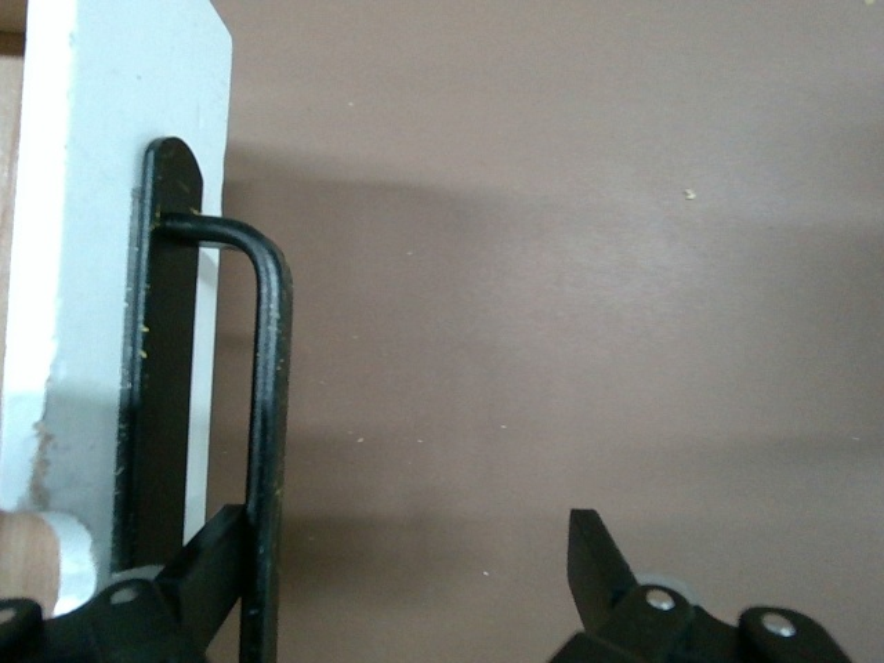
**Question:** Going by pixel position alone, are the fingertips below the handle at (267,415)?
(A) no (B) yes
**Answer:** (B) yes

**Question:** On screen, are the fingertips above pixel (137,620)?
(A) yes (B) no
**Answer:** (A) yes

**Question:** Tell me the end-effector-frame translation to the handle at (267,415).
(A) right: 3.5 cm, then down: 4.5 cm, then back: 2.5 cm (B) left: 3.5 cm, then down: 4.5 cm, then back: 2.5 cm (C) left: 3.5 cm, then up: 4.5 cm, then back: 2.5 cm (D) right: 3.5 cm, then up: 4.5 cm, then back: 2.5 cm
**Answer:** (C) left: 3.5 cm, then up: 4.5 cm, then back: 2.5 cm

